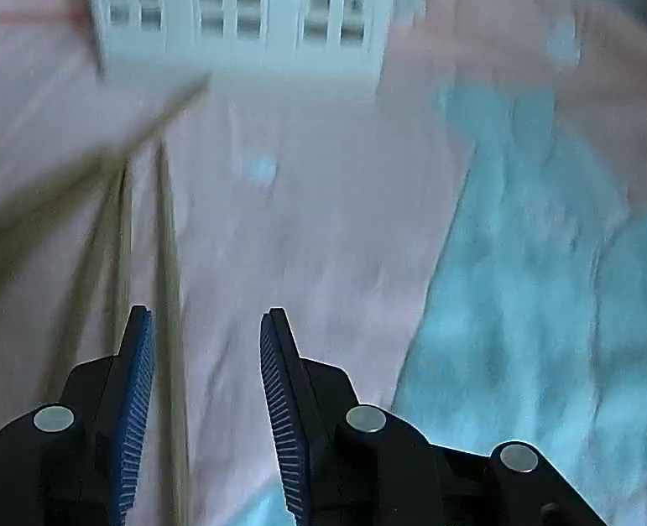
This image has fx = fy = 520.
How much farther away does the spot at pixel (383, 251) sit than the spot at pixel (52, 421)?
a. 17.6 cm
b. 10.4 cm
a
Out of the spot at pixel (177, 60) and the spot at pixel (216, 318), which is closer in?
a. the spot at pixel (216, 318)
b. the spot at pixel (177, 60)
a
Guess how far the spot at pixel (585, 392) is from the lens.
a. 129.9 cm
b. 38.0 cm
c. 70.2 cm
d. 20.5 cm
d
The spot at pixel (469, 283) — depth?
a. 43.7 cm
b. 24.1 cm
b
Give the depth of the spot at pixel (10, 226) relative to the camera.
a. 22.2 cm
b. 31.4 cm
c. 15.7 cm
a
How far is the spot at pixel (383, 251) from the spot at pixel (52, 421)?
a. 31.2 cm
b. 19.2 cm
b
